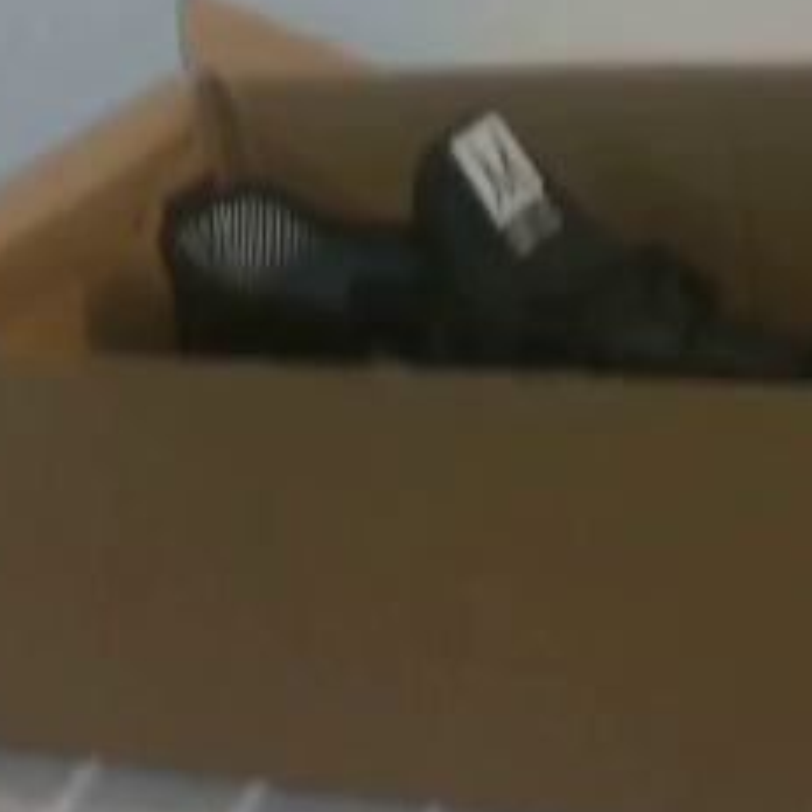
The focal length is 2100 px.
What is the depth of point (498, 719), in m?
0.480
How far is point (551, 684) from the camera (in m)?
0.469
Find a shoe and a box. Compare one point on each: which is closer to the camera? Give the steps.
Shoe: pixel (281, 281), depth ≈ 61.8 cm
Box: pixel (729, 614), depth ≈ 43.9 cm
Depths: 43.9 < 61.8
Closer to the camera: box
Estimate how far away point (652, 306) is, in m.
0.585
